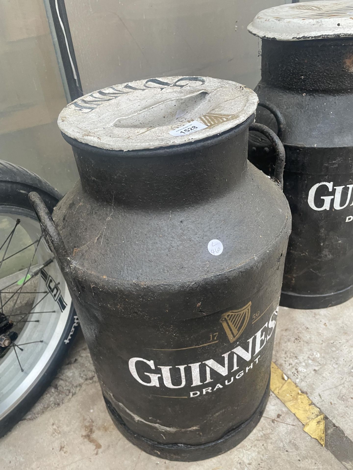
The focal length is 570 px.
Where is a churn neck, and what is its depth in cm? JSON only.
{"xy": [164, 171], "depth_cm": 65.9}
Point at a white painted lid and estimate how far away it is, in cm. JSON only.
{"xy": [157, 111], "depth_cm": 75.4}
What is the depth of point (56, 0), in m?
1.046
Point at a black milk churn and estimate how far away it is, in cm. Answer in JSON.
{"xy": [174, 260], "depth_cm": 67.2}
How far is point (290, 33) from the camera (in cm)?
90.7
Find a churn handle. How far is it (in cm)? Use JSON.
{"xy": [51, 231], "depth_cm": 69.3}
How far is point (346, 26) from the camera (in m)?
0.871
